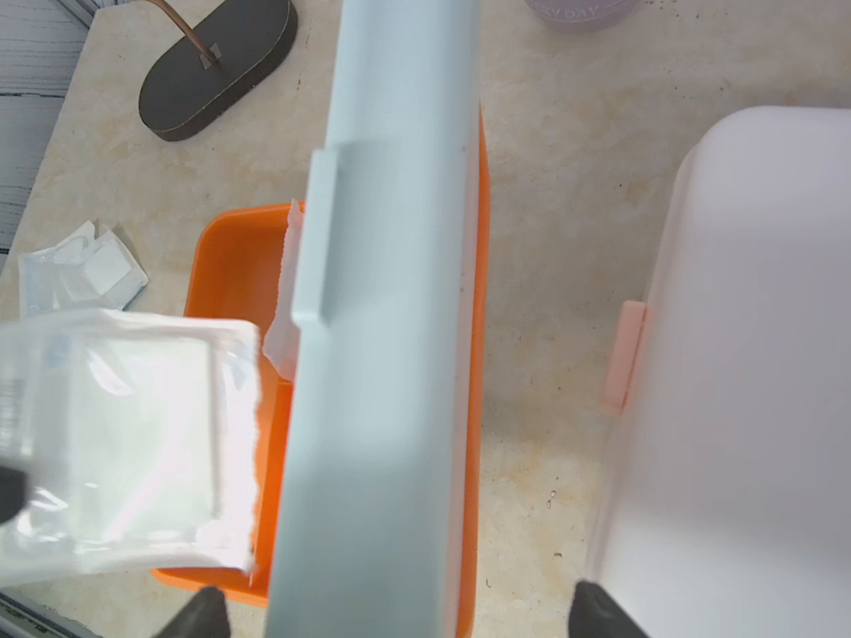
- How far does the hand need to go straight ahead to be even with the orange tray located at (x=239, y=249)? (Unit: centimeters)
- roughly 23.9 cm
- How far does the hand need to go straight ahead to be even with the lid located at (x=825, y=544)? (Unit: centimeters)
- roughly 3.9 cm
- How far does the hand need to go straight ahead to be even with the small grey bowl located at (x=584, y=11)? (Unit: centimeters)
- roughly 35.0 cm
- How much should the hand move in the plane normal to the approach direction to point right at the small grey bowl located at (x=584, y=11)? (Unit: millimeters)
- 135 mm to the right and 134 mm up
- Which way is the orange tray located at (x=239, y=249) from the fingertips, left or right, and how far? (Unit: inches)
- 4.5 in to the left
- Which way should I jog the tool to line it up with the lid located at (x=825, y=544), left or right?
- right
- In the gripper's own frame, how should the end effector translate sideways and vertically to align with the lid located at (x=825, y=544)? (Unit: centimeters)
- 13.2 cm to the right and 3.3 cm down
